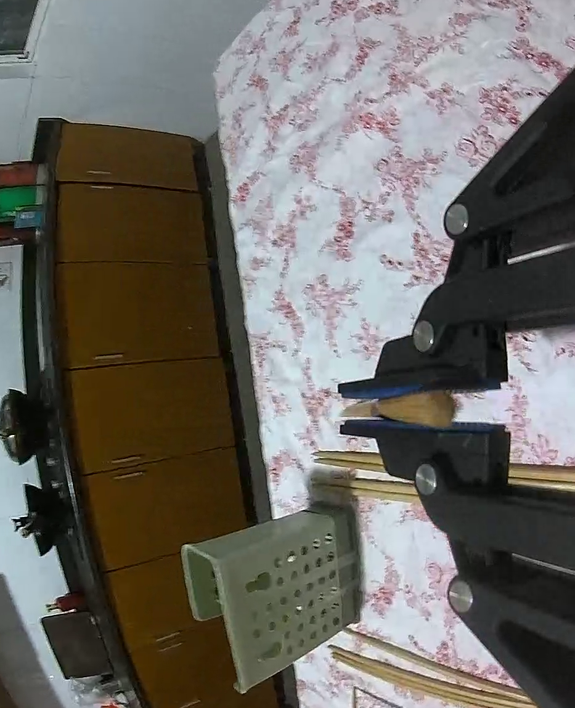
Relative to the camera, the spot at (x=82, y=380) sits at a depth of 1.2 m.
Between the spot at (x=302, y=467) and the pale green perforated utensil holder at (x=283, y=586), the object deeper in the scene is the spot at (x=302, y=467).
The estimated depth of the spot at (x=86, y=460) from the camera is 1.1 m.
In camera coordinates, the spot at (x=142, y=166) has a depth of 1.5 m.
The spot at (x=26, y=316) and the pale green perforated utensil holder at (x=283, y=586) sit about 1.9 m from each other.
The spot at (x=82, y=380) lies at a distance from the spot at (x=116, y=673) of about 1.5 m.
